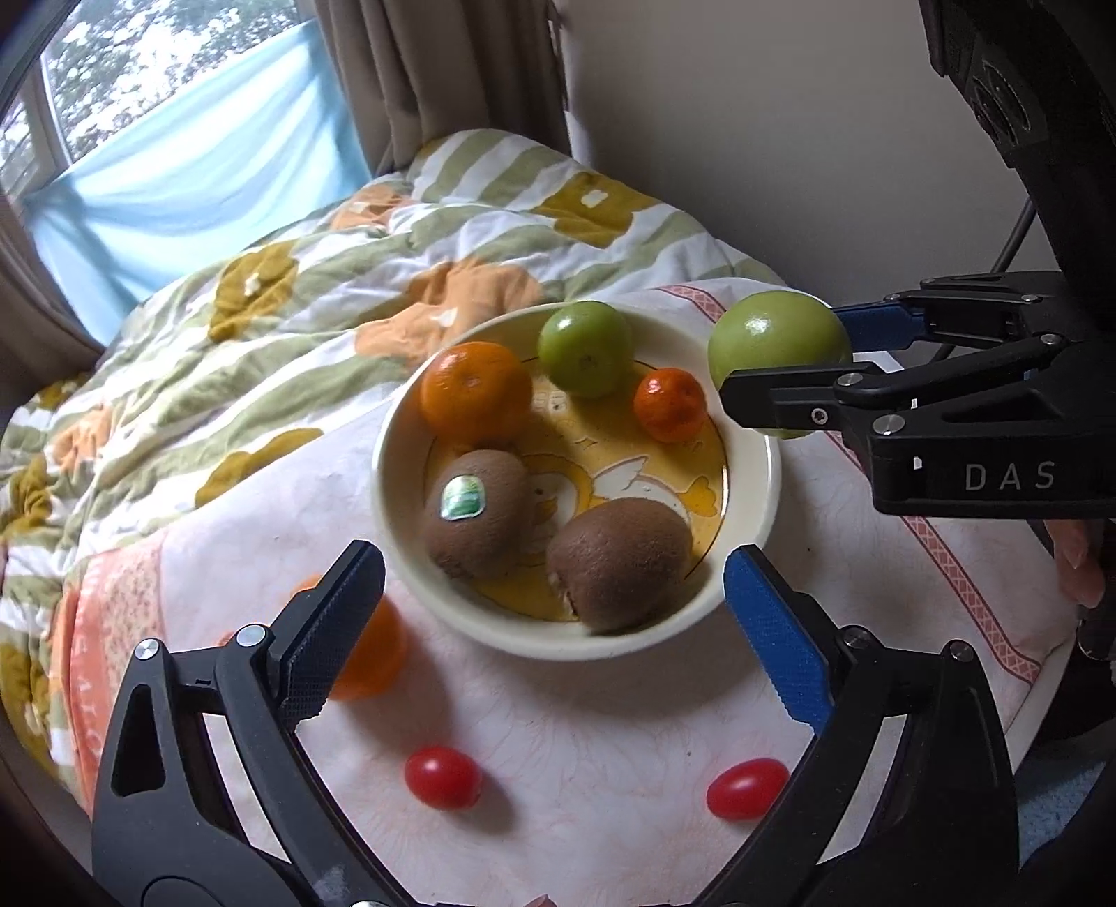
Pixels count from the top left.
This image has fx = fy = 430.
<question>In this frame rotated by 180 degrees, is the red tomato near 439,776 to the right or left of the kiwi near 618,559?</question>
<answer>Right.</answer>
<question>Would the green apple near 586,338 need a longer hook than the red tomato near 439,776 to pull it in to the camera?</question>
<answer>Yes.</answer>
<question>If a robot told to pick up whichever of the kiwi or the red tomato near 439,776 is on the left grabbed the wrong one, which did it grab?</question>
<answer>The kiwi.</answer>
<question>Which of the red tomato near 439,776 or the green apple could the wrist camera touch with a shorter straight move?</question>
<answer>The red tomato.</answer>
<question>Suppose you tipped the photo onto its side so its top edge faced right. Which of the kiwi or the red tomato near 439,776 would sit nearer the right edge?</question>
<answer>The kiwi.</answer>
